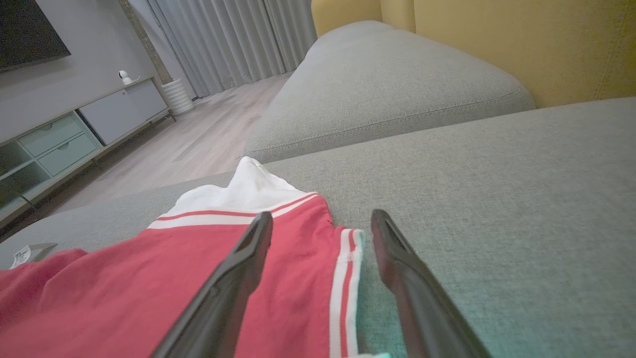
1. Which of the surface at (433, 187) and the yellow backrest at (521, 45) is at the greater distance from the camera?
the yellow backrest at (521, 45)
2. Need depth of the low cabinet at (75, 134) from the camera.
1.72 m
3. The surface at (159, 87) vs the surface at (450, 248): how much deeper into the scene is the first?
2.44 m
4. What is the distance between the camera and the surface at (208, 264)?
0.16 m
